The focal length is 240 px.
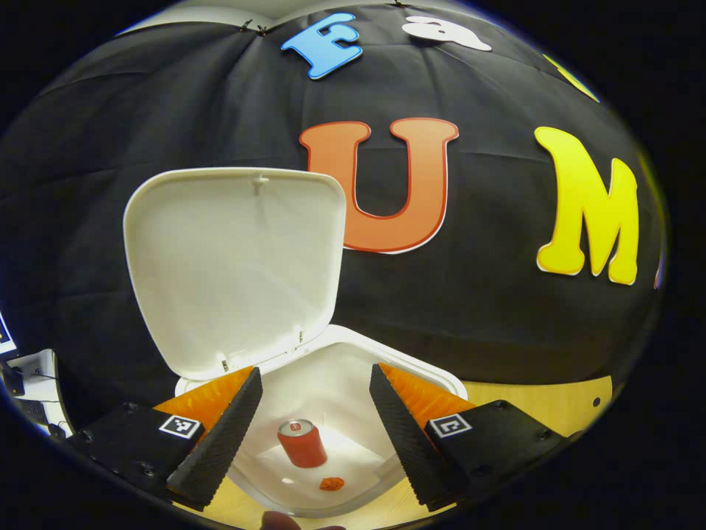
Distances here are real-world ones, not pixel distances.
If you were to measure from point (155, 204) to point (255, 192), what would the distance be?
0.071m

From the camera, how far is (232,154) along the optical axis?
455mm

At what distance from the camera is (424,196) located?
0.383m

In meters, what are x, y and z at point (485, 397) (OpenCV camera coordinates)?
(0.327, 0.345, 0.406)

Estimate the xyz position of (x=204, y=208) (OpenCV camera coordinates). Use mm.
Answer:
(-92, -42, 123)

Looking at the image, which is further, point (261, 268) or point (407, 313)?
point (407, 313)

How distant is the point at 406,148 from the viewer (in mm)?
373

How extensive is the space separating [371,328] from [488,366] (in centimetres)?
29.4

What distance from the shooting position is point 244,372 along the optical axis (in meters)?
0.123

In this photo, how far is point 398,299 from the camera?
0.439 m

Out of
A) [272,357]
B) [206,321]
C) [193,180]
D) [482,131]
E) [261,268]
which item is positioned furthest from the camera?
[482,131]

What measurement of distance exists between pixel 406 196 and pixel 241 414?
16.14 inches

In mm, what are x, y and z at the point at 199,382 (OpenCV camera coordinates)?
(-125, 112, 142)

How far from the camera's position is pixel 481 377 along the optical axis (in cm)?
43.9

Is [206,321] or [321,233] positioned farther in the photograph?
[321,233]

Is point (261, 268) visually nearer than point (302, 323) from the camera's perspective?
Yes

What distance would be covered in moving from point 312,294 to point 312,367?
0.326 feet

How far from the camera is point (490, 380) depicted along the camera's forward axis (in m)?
0.435

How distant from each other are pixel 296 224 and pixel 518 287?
39.2cm

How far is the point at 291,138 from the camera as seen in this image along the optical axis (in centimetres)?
43.7

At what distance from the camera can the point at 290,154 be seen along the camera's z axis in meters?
0.446

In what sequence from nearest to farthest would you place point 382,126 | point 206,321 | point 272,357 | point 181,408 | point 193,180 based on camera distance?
point 181,408 → point 193,180 → point 206,321 → point 272,357 → point 382,126

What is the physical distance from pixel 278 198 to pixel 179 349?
0.152 m
